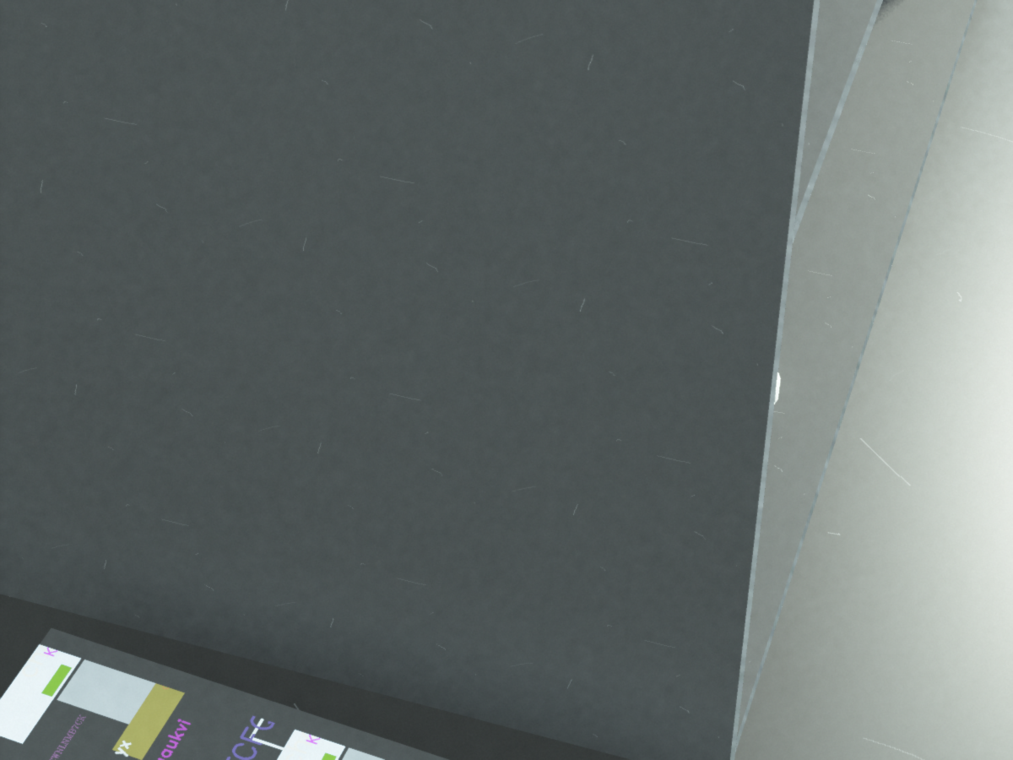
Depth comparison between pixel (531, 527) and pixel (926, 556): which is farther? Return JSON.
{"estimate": "pixel (926, 556)"}

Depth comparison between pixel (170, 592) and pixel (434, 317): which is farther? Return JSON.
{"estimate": "pixel (170, 592)"}

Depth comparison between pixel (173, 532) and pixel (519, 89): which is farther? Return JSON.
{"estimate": "pixel (173, 532)"}

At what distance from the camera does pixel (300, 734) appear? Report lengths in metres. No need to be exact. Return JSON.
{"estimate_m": 0.56}

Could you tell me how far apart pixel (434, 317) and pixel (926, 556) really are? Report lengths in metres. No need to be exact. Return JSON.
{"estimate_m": 0.19}

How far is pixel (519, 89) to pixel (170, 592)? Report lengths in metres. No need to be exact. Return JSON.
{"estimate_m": 0.20}

